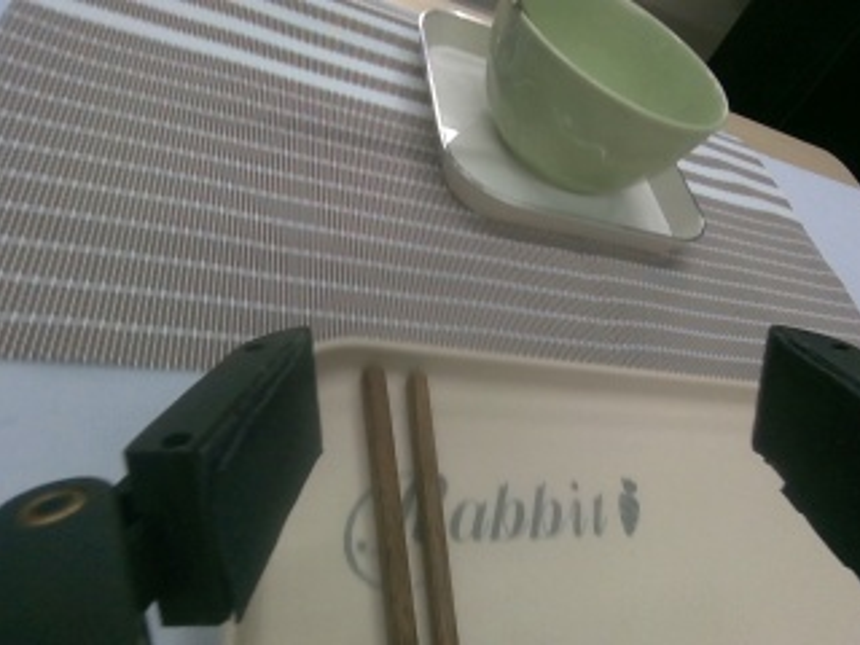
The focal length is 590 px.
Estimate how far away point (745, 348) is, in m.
0.291
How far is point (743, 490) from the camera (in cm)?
22.6
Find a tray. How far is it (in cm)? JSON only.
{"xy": [681, 557], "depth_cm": 19.5}
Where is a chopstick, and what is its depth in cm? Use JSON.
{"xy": [436, 549], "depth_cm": 15.8}
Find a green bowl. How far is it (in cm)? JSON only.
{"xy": [606, 92], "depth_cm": 22.7}
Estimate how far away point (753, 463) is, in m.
0.238
